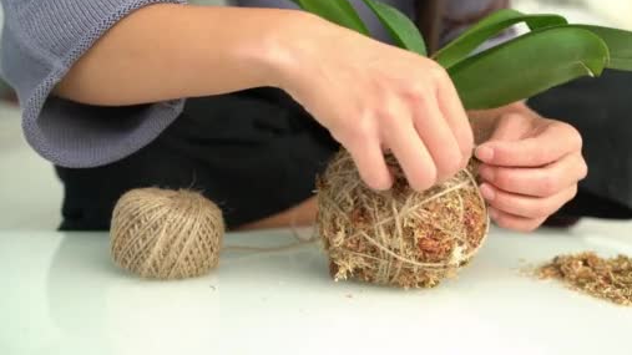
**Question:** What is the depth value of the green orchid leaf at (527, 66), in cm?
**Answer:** 72.1cm.

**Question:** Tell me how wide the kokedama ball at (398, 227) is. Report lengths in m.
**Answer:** 0.111m.

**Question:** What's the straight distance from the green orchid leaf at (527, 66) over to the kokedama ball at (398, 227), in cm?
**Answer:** 13.5cm.

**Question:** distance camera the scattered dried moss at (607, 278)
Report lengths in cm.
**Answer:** 80.4cm.

